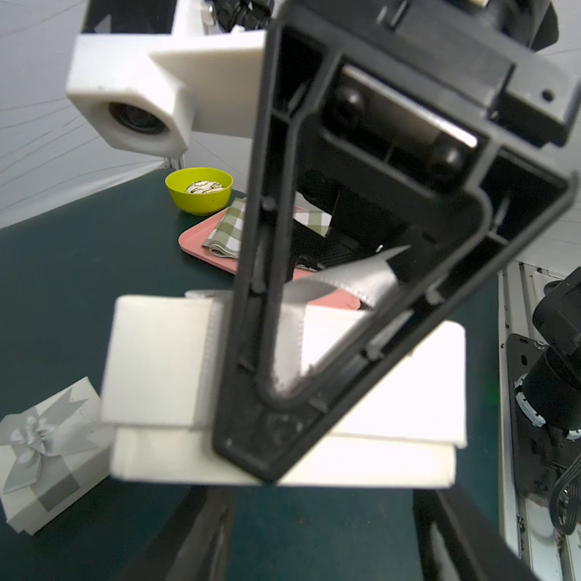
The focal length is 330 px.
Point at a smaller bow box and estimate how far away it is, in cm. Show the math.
Pixel: (46, 449)
Edge pixels: (28, 409), (73, 502)
Size in pixels = √((73 - 28)² + (502 - 409)²) = 103 px
Actual size ≈ 7.4 cm
Depth = focal length × actual size / size in pixels = 330 × 7.4 / 103 = 23.7 cm
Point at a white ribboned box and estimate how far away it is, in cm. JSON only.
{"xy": [72, 473], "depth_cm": 22.9}
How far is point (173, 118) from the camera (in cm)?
9.4
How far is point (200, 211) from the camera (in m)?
0.566
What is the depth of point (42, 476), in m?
0.223
